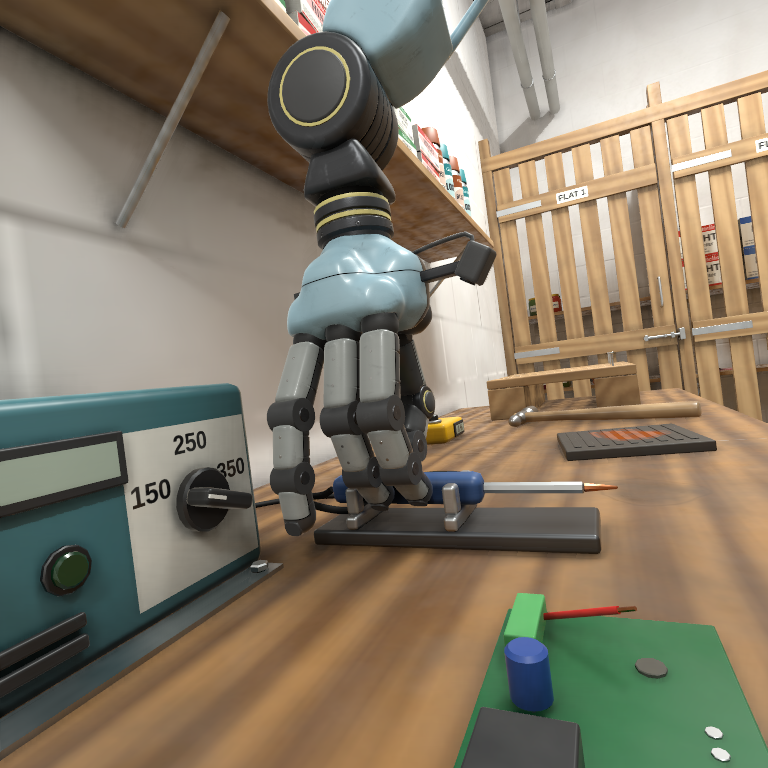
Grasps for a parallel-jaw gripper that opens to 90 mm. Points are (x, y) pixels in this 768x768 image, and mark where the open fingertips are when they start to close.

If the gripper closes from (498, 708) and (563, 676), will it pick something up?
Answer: Yes

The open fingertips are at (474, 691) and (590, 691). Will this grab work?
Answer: Yes

